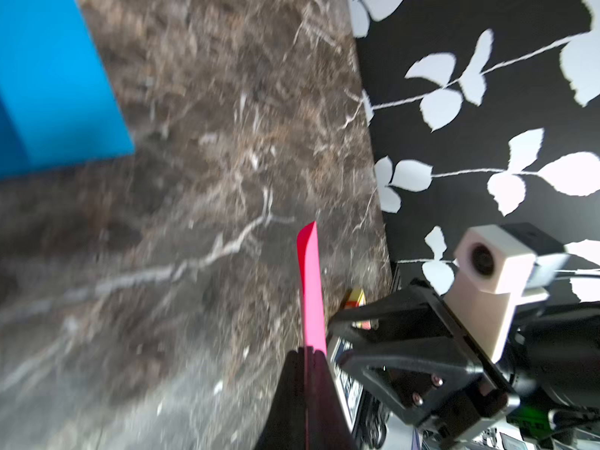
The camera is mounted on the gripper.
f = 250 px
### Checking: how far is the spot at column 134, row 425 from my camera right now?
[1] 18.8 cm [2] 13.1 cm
[2] 13.1 cm

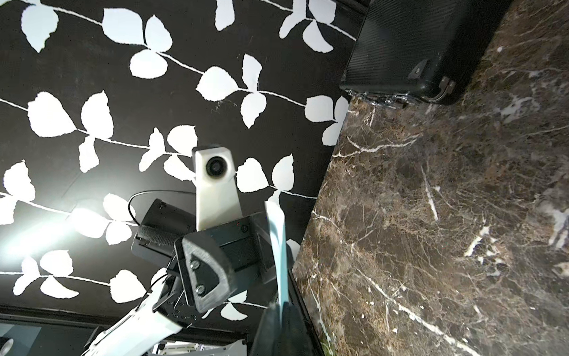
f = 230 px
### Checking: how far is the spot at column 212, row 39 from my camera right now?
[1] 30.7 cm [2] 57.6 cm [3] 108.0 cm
[2] 57.6 cm

